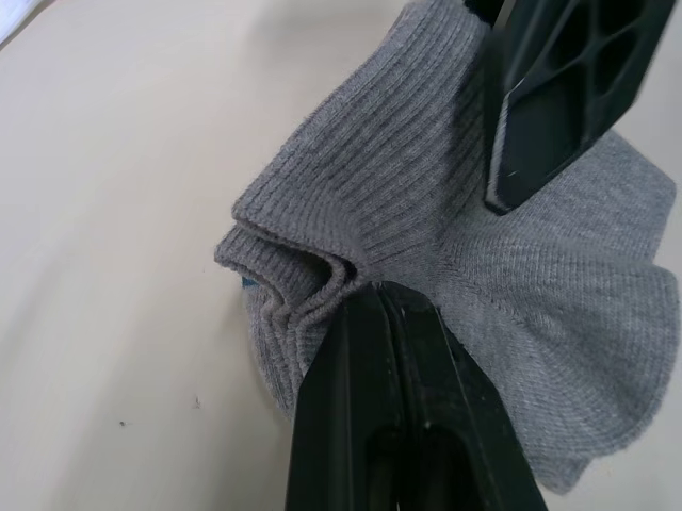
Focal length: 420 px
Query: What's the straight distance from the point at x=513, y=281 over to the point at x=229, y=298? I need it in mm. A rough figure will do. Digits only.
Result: 69
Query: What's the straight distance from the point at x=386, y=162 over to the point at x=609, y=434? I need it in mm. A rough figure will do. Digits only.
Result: 66
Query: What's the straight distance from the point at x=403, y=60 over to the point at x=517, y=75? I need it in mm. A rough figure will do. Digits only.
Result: 20
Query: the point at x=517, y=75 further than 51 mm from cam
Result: Yes
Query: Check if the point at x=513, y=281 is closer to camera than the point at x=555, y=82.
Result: No
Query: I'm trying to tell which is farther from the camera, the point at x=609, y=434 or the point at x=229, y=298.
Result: point at x=229, y=298
